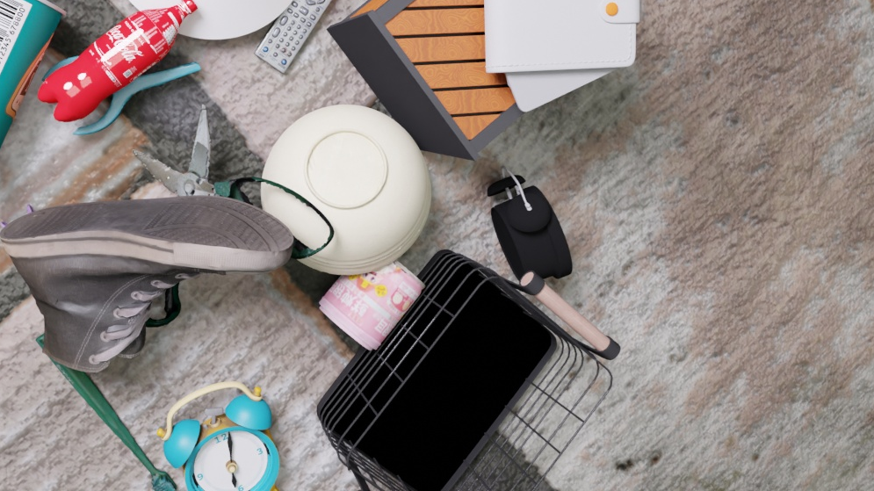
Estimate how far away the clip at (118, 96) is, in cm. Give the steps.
Opposite edges: (73, 133), (200, 67)
Real size: about 11.9 cm
Size in pixels = sqrt((200 - 73)^2 + (133 - 67)^2) = 143 px
Focal length: about 810 px
Distance from the camera = focal length * real size / size in pixels = 810 * 11.9 / 143 = 67.4 cm
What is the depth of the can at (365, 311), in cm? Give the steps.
Opposite edges: (399, 263), (344, 332)
Real size: about 8.0 cm
Size in pixels = sqrt((399 - 344)^2 + (332 - 263)^2) = 88 px
Distance from the camera = focal length * real size / size in pixels = 810 * 8.0 / 88 = 73.6 cm
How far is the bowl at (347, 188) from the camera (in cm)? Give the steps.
Opposite edges: (259, 189), (432, 189)
Real size: about 14.4 cm
Size in pixels = 432 - 259 = 173 px
Distance from the camera = focal length * real size / size in pixels = 810 * 14.4 / 173 = 67.4 cm
